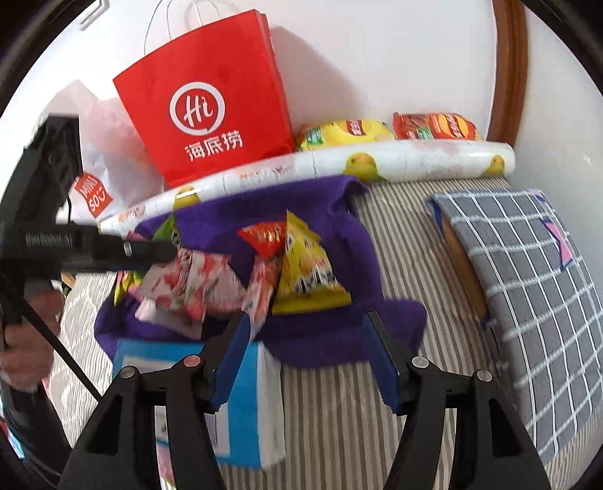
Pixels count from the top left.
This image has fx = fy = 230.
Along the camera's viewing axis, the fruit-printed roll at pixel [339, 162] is 28.1 cm out.
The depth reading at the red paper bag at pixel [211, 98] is 23.8 cm.
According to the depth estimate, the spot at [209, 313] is 18.9 cm from the camera.
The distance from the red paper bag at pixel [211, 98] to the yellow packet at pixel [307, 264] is 25.5 cm.
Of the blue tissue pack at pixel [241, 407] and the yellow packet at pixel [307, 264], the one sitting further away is the yellow packet.
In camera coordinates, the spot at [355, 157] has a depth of 27.8 cm.
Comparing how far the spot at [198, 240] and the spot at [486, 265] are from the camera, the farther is the spot at [198, 240].
